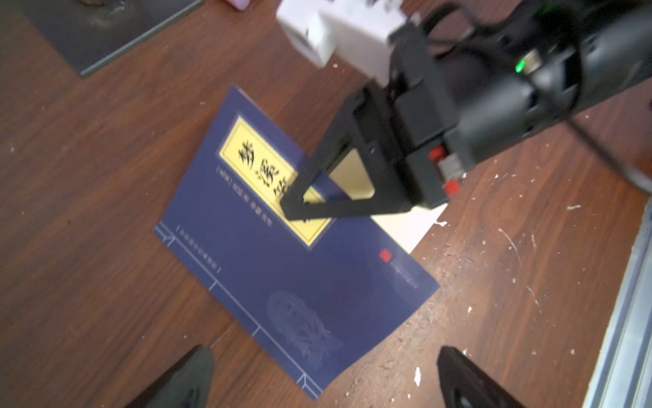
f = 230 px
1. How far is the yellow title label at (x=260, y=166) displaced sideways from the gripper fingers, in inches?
left by 2 inches
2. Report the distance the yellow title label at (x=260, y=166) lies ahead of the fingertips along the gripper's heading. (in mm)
94 millimetres
